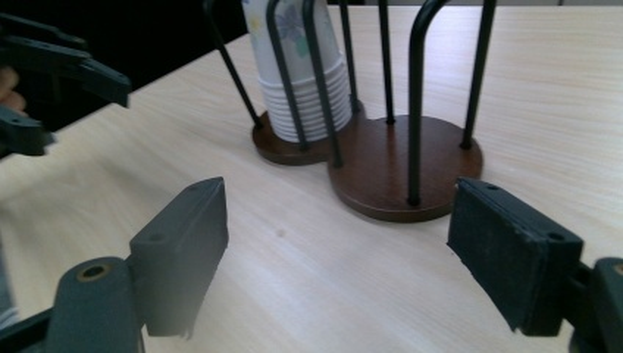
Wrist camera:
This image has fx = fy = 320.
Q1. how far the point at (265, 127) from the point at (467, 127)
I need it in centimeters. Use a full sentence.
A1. The point at (265, 127) and the point at (467, 127) sit about 17 centimetres from each other.

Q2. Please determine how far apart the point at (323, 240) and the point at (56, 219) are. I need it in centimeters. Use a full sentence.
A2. The Euclidean distance from the point at (323, 240) to the point at (56, 219) measures 25 centimetres.

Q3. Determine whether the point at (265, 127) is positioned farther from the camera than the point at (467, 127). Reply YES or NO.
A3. YES.

